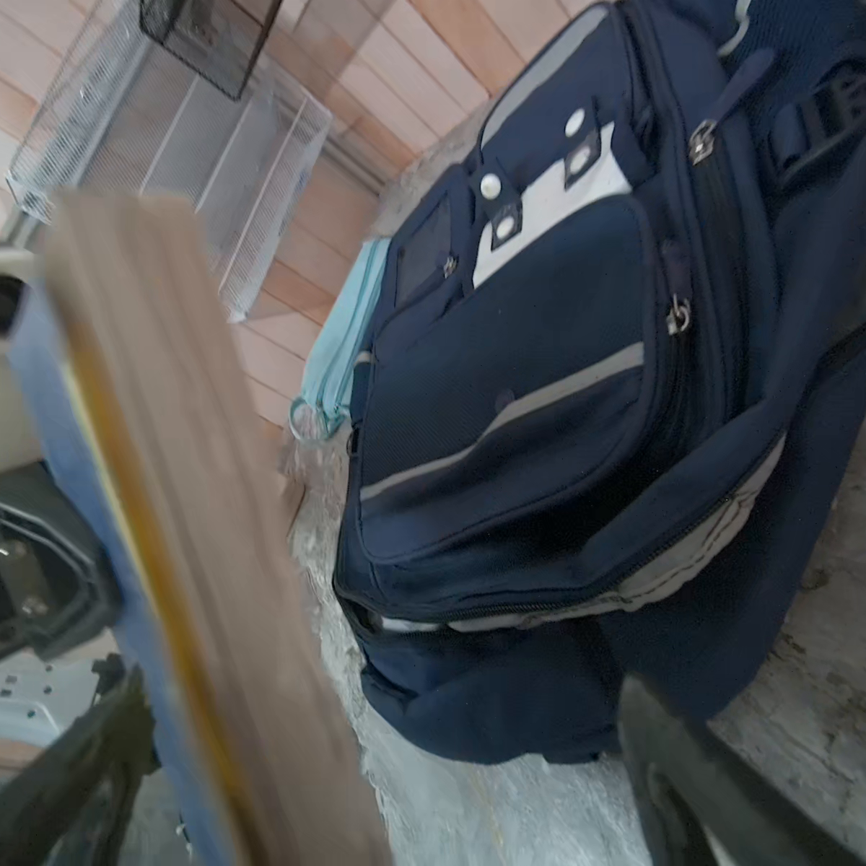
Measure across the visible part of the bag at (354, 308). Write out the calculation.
Real size ≈ 26.6 cm
Opposite edges: (308, 440), (380, 238)
Size in the image = √((380 − 308)² + (440 − 238)²) = 214 px
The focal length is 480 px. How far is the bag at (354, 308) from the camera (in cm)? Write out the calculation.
Distance = focal length × real size ÷ size in the image = 480 × 26.6 ÷ 214 = 59.7 cm
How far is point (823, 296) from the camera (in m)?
0.159
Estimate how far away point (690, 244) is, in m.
0.208
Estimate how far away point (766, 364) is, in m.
0.165
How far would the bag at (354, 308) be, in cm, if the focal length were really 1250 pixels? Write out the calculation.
Distance = focal length × real size ÷ size in the image = 1250 × 26.6 ÷ 214 = 155.4 cm
